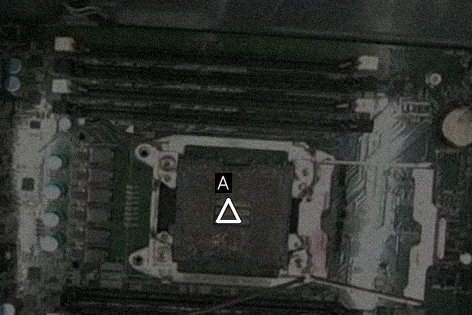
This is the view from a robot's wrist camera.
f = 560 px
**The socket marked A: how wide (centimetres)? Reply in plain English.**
About 8.8cm.

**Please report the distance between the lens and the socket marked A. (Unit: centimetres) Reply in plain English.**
That's 29.0cm.

